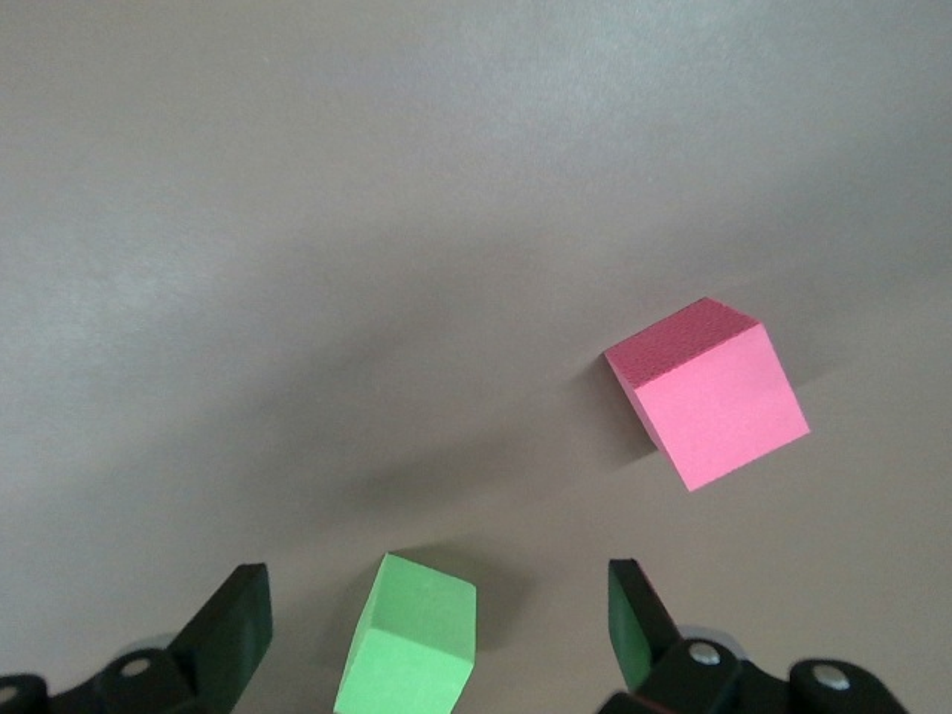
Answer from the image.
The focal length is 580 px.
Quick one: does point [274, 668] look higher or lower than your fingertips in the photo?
lower

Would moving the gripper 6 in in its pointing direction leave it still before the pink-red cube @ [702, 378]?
no

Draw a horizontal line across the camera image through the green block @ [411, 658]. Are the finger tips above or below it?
above

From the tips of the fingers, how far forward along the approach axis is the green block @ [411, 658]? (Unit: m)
about 0.113 m

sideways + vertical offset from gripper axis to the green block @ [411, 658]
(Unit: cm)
2.3 cm left and 10.5 cm down

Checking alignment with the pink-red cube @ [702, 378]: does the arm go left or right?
right

